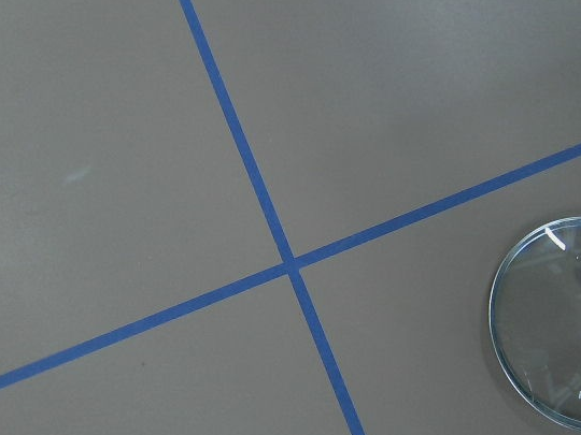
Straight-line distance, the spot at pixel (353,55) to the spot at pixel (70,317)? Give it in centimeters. 34
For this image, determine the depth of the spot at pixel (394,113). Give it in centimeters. 45
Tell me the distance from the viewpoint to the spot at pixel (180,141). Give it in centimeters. 45
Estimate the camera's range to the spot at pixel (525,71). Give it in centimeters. 45
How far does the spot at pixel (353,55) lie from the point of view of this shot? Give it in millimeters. 459
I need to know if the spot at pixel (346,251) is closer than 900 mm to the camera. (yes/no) Yes.
